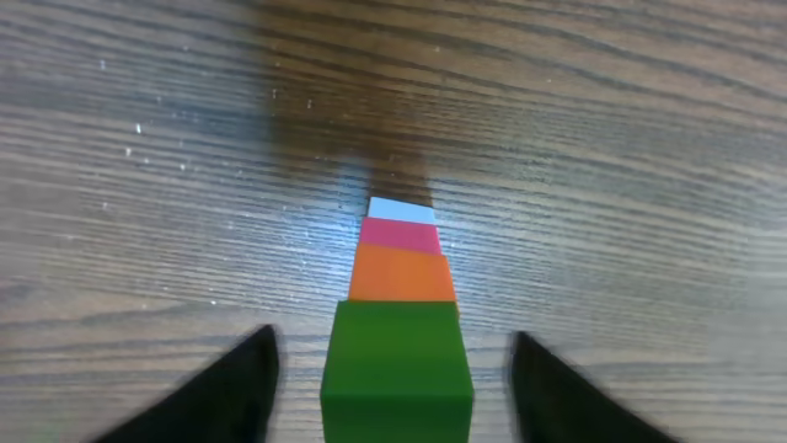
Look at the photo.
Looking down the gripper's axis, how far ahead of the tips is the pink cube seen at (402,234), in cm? Around 4.4 cm to go.
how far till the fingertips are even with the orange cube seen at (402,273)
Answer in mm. About 18 mm along the axis.
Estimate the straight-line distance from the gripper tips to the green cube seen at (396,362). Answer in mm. Around 21 mm, I'd say.
